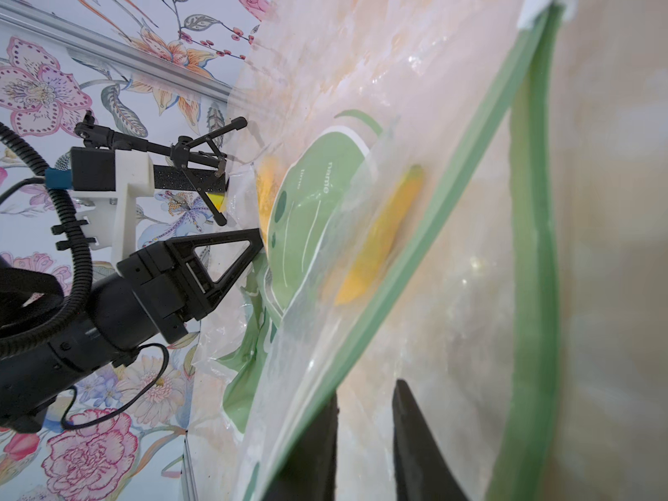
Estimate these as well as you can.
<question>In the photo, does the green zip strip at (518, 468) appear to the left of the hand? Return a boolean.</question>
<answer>false</answer>
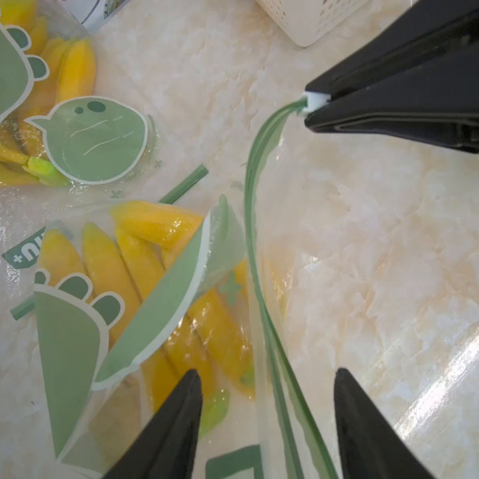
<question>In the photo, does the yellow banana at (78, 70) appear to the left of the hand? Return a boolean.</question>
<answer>true</answer>
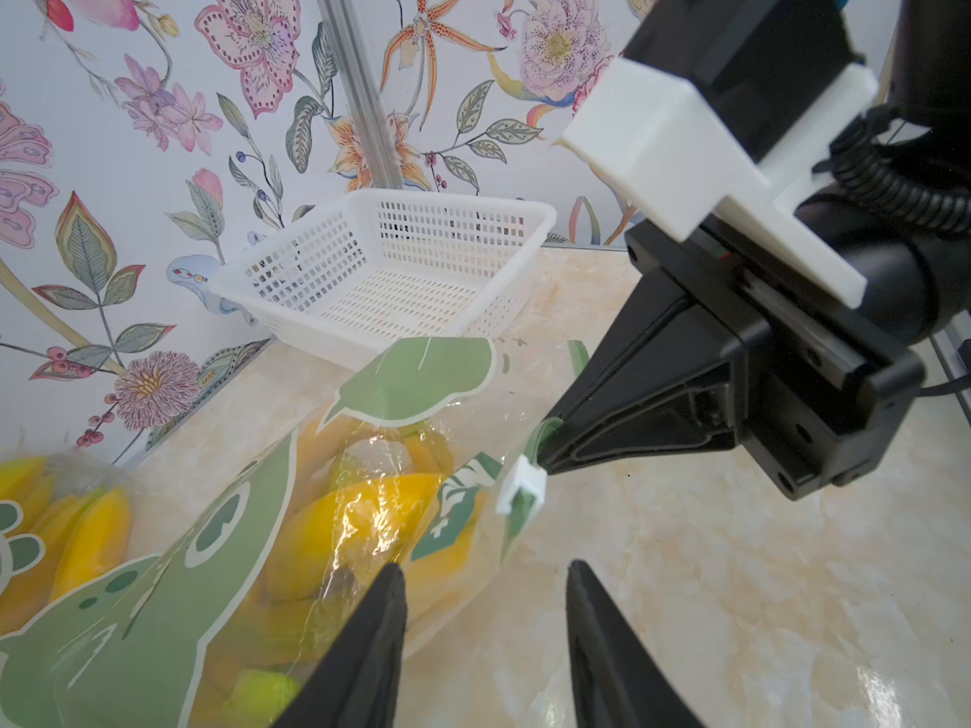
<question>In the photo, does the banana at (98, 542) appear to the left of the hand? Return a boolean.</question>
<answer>true</answer>
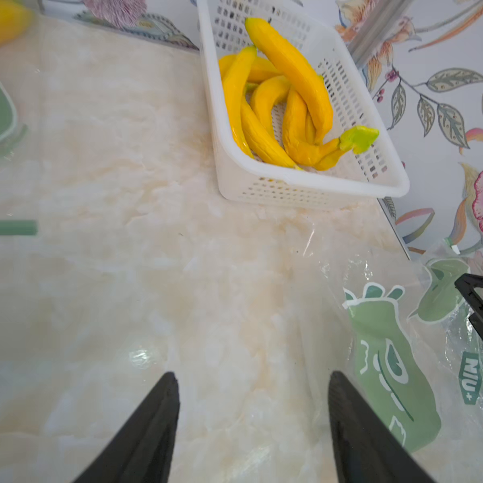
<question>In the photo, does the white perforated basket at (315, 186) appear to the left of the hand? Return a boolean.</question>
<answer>false</answer>
